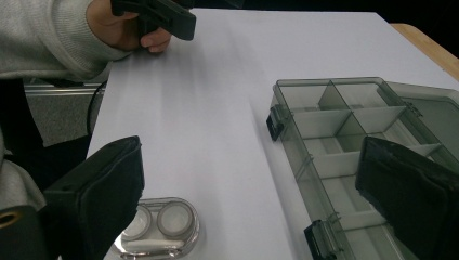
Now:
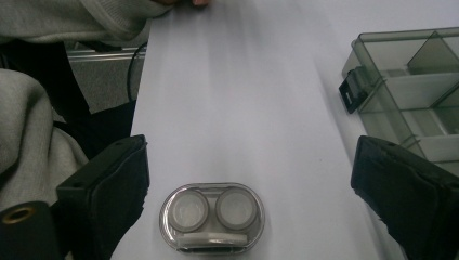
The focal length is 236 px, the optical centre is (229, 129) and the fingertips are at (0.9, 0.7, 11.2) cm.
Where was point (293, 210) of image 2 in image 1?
[225, 220]
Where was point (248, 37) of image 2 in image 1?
[196, 79]
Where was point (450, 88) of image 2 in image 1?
[341, 121]
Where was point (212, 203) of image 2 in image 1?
[154, 215]
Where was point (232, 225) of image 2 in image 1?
[170, 233]
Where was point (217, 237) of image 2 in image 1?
[156, 244]
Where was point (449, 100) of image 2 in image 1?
[344, 130]
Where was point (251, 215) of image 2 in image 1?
[187, 223]
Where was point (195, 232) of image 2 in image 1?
[138, 240]
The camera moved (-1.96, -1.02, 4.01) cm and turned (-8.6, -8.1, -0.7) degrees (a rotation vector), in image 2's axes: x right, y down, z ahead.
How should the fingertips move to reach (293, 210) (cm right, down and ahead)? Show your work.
In image 1: (225, 220)
Lens distortion: small
With the camera's turn undone = (225, 220) rotated by (8.6, 8.1, 0.7) degrees = (257, 182)
Disparity in x = 257 - 293 = -36 px
Pixels from centre = 257 - 229 = 28 px
Depth = (focal length * move right - pixels from centre * move ahead) / disparity = (236 * (-1.96) - 28 * 4.01) / (-36) = (-462.56 - 112.28) / (-36) = -574.84 / (-36) = 16.0 cm
Right of the camera = (x - centre x) * depth / focal length = (293 - 229) * 16.0 / 236 = 4.3 cm
Down from the camera = (y - centre y) * depth / focal length = (210 - 129) * 16.0 / 236 = 5.5 cm
Offset = (right, down, depth) - fingertips = (4.3, 5.5, 16.0) - (0.9, 0.7, 11.2) = (3.4, 4.8, 4.8) cm
Would closing now pinch that exact spot? no
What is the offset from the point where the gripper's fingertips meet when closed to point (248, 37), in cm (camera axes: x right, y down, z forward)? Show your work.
In image 1: (196, 79)
Lens distortion: small
With the camera's turn undone = (196, 79) rotated by (8.6, 8.1, 0.7) degrees = (230, 41)
Disparity in x = 230 - 248 = -18 px
Pixels from centre = 230 - 229 = 1 px
Depth = (focal length * move right - pixels from centre * move ahead) / disparity = (236 * (-1.96) - 1 * 4.01) / (-18) = (-462.56 - 4.01) / (-18) = -466.57 / (-18) = 25.9 cm
Right of the camera = (x - centre x) * depth / focal length = (248 - 229) * 25.9 / 236 = 2.1 cm
Down from the camera = (y - centre y) * depth / focal length = (37 - 129) * 25.9 / 236 = -10.1 cm
Offset = (right, down, depth) - fingertips = (2.1, -10.1, 25.9) - (0.9, 0.7, 11.2) = (1.2, -10.8, 14.7) cm
Would closing now pinch that exact spot? no
